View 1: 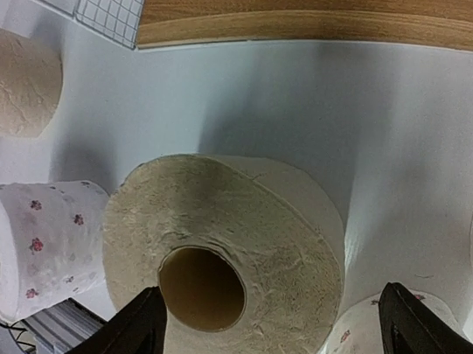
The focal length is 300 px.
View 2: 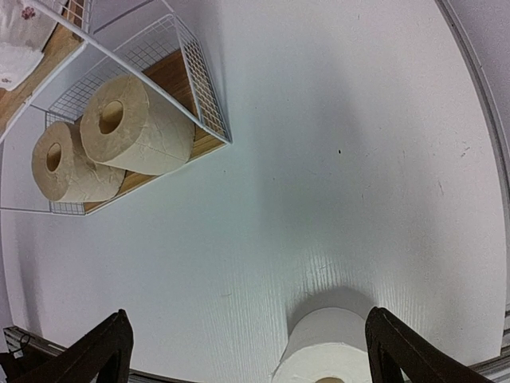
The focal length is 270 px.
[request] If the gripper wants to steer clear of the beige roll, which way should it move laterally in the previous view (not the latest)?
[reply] right
